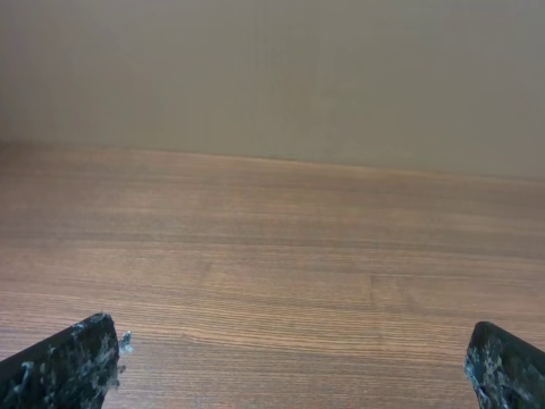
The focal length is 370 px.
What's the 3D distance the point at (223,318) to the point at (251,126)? 36.2 centimetres
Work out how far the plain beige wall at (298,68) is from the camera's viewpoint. 55.0 centimetres
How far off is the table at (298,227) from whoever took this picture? 44.8 centimetres
